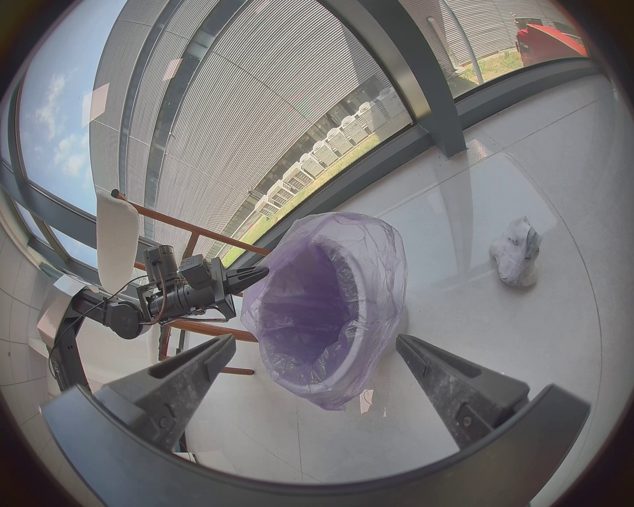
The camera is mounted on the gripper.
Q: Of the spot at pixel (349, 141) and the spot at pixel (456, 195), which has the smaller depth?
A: spot at pixel (456, 195)
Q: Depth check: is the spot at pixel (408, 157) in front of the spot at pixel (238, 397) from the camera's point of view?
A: Yes.
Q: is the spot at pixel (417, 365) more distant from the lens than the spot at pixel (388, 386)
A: No.
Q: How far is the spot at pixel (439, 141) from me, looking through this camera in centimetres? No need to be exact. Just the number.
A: 34
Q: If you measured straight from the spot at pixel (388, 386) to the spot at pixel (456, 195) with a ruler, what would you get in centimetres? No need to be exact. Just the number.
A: 47
